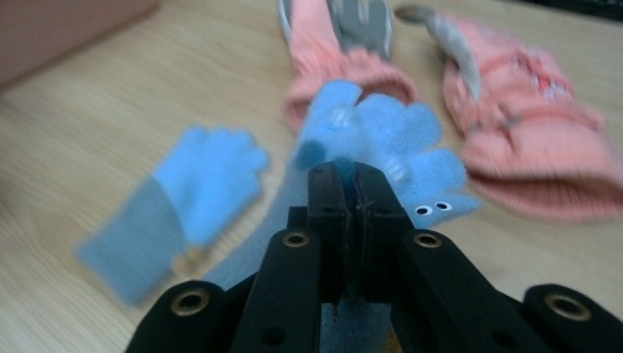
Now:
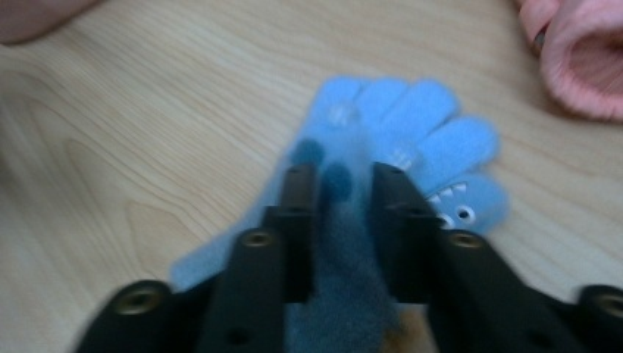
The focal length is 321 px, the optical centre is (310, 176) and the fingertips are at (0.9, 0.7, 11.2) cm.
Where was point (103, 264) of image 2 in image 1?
[12, 247]
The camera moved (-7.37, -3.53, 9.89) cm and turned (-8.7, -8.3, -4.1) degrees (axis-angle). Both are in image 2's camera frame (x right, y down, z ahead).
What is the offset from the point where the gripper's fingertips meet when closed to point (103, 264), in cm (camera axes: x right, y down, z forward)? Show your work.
Match in image 1: (12, 247)
Lens distortion: small
Corrected for the turn = (12, 247) rotated by (8.7, 8.3, 4.1) degrees = (90, 175)
Parallax in y = 175 - 264 = -89 px
Pixels from centre = 175 - 176 = -1 px
Depth = (focal length * move down - pixels from centre * move ahead) / parallax = (321 * (-3.53) - (-1) * 9.89) / (-89) = (-1133.13 - (-9.89)) / (-89) = -1123.24 / (-89) = 12.6 cm
Right of the camera = (x - centre x) * depth / focal length = (103 - 310) * 12.6 / 321 = -8.1 cm
Down from the camera = (y - centre y) * depth / focal length = (264 - 176) * 12.6 / 321 = 3.5 cm
From the fingertips = (right, down, depth) - fingertips = (-8.1, 3.5, 12.6) - (0.9, 0.7, 11.2) = (-9.0, 2.8, 1.4) cm
Between the fingers? no
